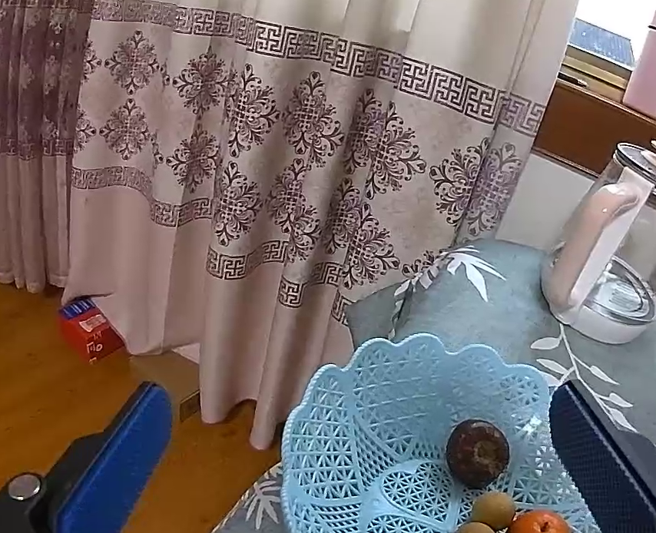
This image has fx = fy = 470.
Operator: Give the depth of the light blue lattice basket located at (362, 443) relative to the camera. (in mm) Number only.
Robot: 261
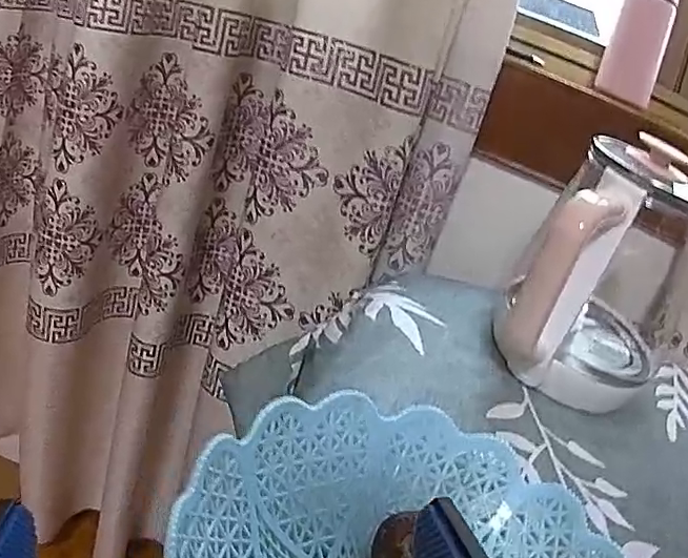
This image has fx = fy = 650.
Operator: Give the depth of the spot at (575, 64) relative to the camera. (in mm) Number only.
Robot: 724
